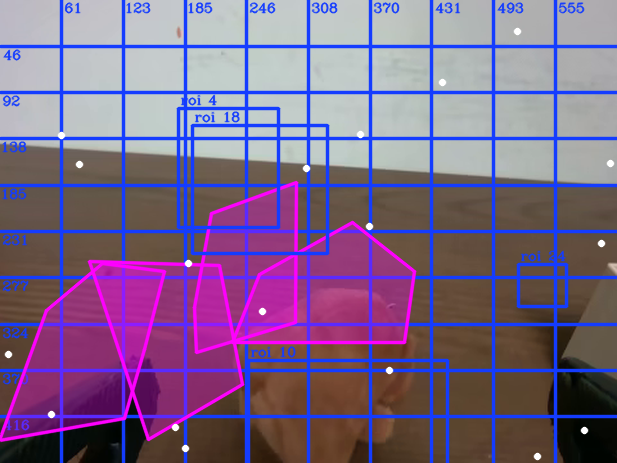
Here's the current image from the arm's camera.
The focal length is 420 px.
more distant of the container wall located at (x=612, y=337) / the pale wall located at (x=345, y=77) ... the pale wall
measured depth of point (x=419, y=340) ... 12.8 in
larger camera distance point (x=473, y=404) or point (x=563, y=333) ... point (x=563, y=333)
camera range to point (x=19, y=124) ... 24.6 in
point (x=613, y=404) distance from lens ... 2.6 in
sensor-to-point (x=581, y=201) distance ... 21.1 in
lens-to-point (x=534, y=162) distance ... 22.3 in
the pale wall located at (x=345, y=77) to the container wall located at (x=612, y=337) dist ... 16.5 in
